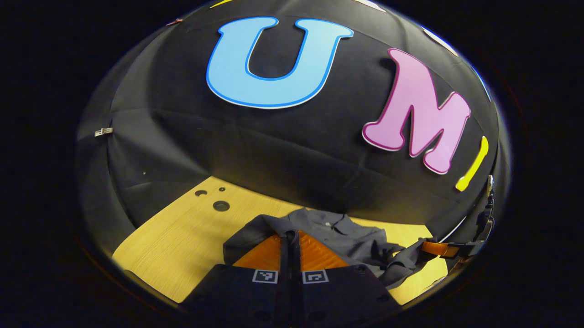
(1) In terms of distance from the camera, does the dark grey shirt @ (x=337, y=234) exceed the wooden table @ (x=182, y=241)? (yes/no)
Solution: yes
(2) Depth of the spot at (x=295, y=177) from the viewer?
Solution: around 40.2cm
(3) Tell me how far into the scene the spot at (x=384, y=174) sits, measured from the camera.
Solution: around 32.9cm
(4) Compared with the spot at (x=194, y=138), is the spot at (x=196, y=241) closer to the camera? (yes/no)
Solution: yes
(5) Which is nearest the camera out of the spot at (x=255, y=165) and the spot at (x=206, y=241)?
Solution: the spot at (x=206, y=241)
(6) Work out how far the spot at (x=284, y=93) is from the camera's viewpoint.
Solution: around 25.5cm
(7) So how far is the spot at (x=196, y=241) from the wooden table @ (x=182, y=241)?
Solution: around 3.9cm
